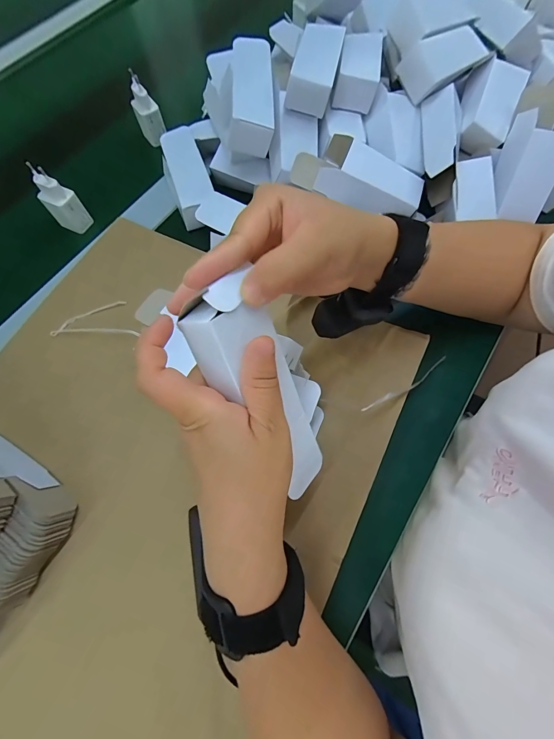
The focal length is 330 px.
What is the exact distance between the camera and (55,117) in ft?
1.842

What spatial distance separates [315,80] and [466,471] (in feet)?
1.235

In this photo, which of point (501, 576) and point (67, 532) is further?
point (67, 532)

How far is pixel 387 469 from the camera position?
0.309m

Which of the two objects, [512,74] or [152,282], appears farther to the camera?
[152,282]

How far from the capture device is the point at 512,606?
0.460ft

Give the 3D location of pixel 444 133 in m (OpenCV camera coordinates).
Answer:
(0.173, -0.244, 0.338)

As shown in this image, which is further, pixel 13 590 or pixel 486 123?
pixel 486 123

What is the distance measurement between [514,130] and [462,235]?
0.188 meters

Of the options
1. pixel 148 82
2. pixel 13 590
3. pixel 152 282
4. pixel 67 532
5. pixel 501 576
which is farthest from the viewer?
pixel 148 82

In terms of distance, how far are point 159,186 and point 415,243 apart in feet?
1.165

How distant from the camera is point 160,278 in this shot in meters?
0.600

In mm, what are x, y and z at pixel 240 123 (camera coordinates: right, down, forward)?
(-36, -242, 321)

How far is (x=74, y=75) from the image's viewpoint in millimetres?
592

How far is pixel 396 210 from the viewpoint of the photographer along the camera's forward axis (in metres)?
0.343

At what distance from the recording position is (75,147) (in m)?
0.587

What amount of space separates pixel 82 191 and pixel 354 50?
19.55 inches

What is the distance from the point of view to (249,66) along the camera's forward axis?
0.354m

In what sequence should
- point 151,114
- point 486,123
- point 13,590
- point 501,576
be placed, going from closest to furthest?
point 501,576 < point 13,590 < point 486,123 < point 151,114

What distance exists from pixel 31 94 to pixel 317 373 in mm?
658

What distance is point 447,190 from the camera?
0.347m

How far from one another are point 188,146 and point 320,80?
0.578ft

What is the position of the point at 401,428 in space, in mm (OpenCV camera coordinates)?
(122, 58, 320)
